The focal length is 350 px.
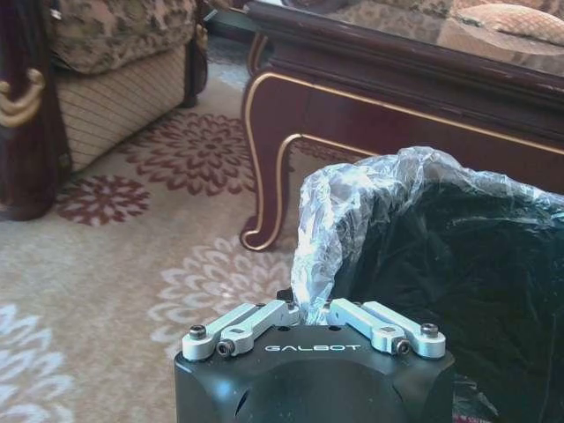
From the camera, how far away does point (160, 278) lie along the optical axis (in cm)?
71.1

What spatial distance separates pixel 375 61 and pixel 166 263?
561 mm

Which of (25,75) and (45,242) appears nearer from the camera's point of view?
(25,75)

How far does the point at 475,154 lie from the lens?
22.84 inches

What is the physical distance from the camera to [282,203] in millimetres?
742

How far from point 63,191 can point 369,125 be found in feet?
2.481

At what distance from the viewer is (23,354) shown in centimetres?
54.0

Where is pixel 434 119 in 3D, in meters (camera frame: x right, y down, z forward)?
(0.246, -0.158, 0.562)

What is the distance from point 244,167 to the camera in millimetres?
1123

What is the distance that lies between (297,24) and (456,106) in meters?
0.276

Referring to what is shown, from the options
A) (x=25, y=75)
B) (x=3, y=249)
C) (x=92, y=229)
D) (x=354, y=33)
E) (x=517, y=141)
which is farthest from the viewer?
(x=92, y=229)

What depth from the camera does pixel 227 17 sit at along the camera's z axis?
2.449m

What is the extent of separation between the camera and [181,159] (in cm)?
109.5

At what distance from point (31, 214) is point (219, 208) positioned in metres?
0.423

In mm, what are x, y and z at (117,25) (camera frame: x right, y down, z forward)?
(-362, -418, 751)

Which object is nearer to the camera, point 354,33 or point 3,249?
point 354,33

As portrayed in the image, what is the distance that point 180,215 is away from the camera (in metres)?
0.880
